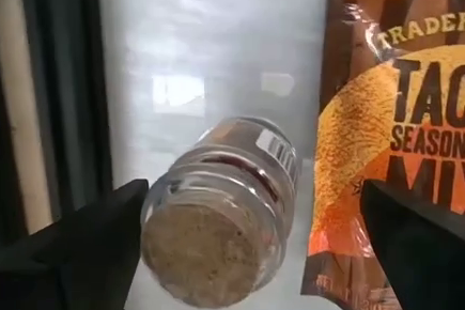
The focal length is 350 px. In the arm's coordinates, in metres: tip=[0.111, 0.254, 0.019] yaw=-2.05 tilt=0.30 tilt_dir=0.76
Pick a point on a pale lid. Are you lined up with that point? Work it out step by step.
Pale lid: pixel (217, 225)
Where the gripper would land: (259, 197)
Error right in the image ≈ -0.004 m
Error up in the image ≈ 0.007 m (as if seen from straight overhead; perspective puts the point's pixel below the landing spot)
Image right, in the arm's axes = (cos(yaw), sin(yaw)) = (cos(-2.05), sin(-2.05)) = (-0.461, -0.887)
Image up, in the arm's axes = (-sin(yaw), cos(yaw)) = (0.887, -0.461)
Move = error right * image right + error up * image up = -0.004 * (-0.461, -0.887) + 0.007 * (0.887, -0.461) = (0.008, 0.000) m
New position = tip + move = (0.111, 0.254) + (0.008, 0.000) = (0.119, 0.254) m
Distance to move = sqrt(0.008^2 + 0.000^2) = 0.008 m
Lined up (within 0.02 m)? 0.008 < 0.02, so yes
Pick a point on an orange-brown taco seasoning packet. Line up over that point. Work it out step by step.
Orange-brown taco seasoning packet: pixel (439, 134)
Where the gripper would land: (259, 197)
Error right in the image ≈ 0.052 m
Error up in the image ≈ 0.020 m
Image right, in the arm's axes = (cos(yaw), sin(yaw)) = (cos(-2.05), sin(-2.05)) = (-0.461, -0.887)
Image up, in the arm's axes = (-sin(yaw), cos(yaw)) = (0.887, -0.461)
Move = error right * image right + error up * image up = 0.052 * (-0.461, -0.887) + 0.020 * (0.887, -0.461) = (-0.006, -0.055) m
New position = tip + move = (0.111, 0.254) + (-0.006, -0.055) = (0.105, 0.199) m
Distance to move = sqrt((-0.006)^2 + (-0.055)^2) = 0.055 m
Lined up before the move (within 0.02 m)? 0.055 >= 0.02, so no
